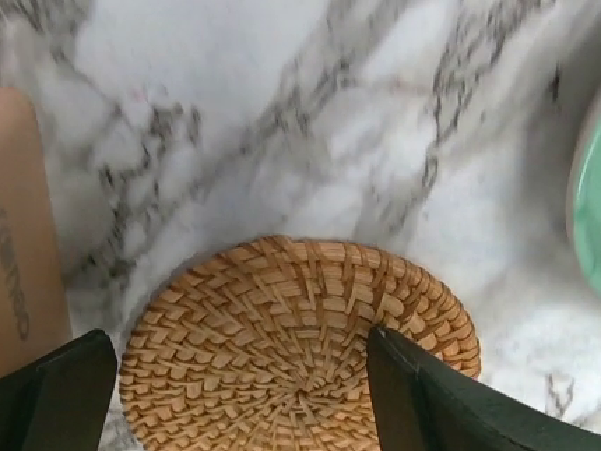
1. Is the camera closer to the spot at pixel (470, 286) than to the spot at pixel (373, 11)? True or false?
false
2. How far from the camera would you say the spot at pixel (502, 144) is?
around 13.3 cm
3. What's the depth of the spot at pixel (319, 267) in this frame?
around 14.0 cm
